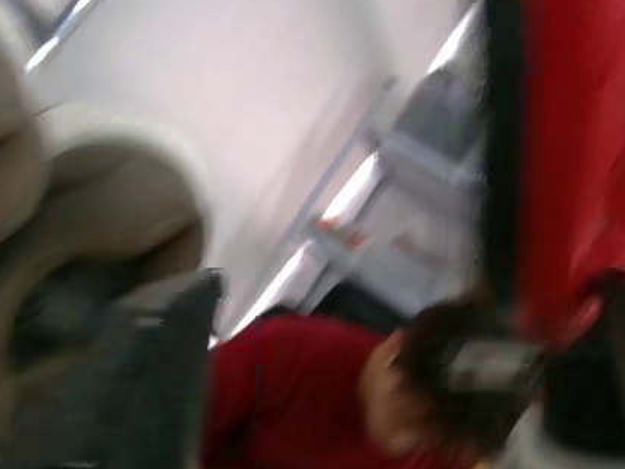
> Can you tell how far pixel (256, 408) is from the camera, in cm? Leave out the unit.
89.5
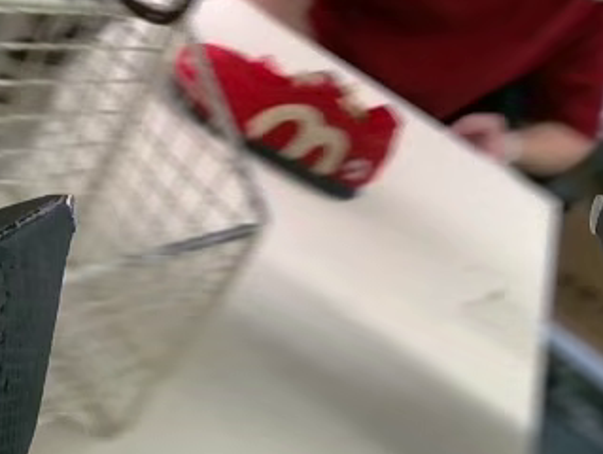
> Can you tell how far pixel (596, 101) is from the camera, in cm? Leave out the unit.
96.6
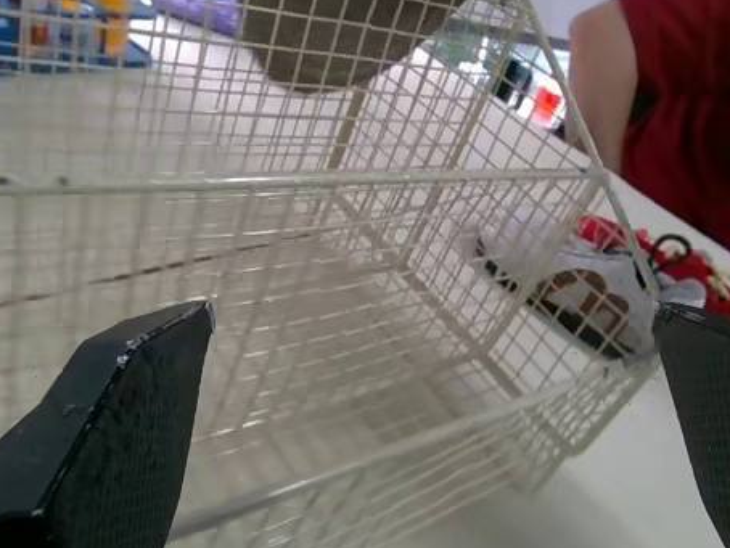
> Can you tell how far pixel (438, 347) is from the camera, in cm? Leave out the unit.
35.2
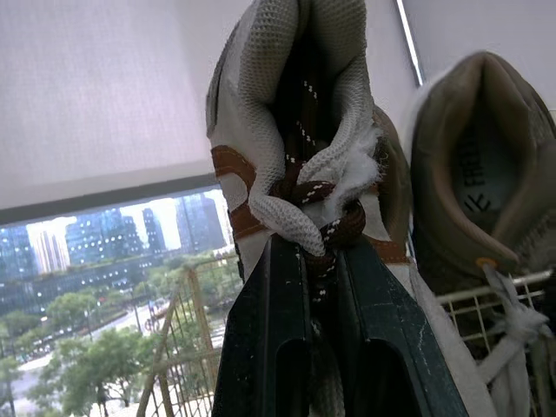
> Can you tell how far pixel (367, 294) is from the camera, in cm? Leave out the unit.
6.8
